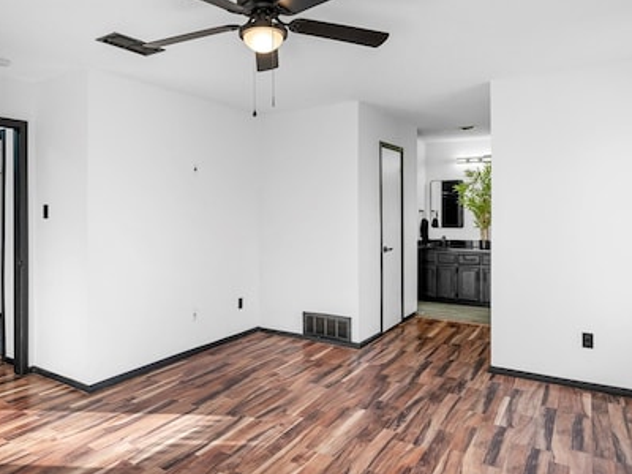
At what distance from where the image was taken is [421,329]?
606 centimetres

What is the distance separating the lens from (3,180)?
4.16m

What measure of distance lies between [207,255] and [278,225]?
0.98 meters

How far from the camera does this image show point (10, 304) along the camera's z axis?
4247 millimetres

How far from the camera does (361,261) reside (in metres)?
5.19

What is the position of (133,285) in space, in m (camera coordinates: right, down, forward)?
(-1.56, 0.41, 4.16)

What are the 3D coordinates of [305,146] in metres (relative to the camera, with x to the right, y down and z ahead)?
(-0.13, -0.99, 5.40)

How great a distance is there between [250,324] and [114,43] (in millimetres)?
3464

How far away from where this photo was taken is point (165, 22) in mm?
2800

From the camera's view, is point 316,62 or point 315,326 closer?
point 316,62

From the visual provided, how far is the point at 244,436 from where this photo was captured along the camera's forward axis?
3.15m

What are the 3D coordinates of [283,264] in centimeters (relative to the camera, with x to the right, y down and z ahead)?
(-38, 30, 563)

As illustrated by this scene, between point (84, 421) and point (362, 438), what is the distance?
6.00ft

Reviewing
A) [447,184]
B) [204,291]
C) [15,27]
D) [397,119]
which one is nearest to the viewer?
[15,27]

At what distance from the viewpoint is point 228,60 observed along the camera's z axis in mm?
3605

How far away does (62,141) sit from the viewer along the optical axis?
387cm

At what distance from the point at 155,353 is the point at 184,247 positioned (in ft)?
3.26

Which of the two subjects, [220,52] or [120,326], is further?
[120,326]

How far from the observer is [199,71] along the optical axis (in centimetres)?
386

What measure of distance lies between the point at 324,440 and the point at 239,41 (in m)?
2.57

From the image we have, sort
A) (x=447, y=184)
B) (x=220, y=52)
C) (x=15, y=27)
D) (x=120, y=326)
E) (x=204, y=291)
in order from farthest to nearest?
(x=447, y=184) → (x=204, y=291) → (x=120, y=326) → (x=220, y=52) → (x=15, y=27)

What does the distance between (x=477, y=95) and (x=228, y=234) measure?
2.84 meters

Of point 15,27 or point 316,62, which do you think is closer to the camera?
point 15,27
